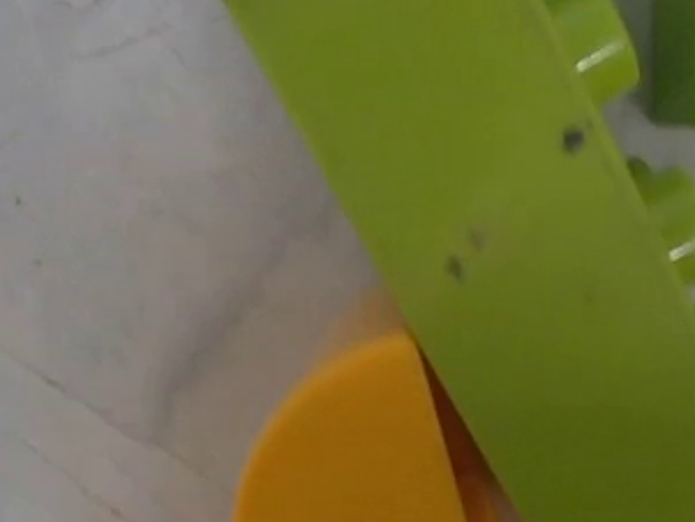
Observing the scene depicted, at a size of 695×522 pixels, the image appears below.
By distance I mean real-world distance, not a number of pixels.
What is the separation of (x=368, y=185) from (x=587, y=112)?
16 millimetres

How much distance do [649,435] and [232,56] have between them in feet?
0.186

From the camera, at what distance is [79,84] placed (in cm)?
9.8

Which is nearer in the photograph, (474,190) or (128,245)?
(474,190)

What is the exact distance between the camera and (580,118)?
0.204 feet

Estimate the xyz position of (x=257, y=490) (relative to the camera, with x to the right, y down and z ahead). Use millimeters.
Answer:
(-7, 18, 70)

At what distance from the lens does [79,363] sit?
103 millimetres

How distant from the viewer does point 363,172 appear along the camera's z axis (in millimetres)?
65

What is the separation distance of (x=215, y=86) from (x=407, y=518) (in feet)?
0.164

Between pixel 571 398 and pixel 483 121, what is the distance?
0.021 m

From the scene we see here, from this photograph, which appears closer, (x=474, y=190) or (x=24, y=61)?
(x=474, y=190)

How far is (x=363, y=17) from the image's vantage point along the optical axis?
0.063 m

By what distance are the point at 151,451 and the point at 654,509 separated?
60mm

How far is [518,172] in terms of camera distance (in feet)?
0.207

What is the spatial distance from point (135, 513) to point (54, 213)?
3.5 cm

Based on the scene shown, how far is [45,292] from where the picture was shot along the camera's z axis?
4.03 inches

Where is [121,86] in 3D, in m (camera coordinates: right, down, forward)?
(-0.023, -0.017, 0.098)

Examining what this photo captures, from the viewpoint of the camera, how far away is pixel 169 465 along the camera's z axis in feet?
0.341

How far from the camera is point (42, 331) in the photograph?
10.3 centimetres

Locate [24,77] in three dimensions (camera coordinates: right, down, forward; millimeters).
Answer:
(-32, -18, 99)
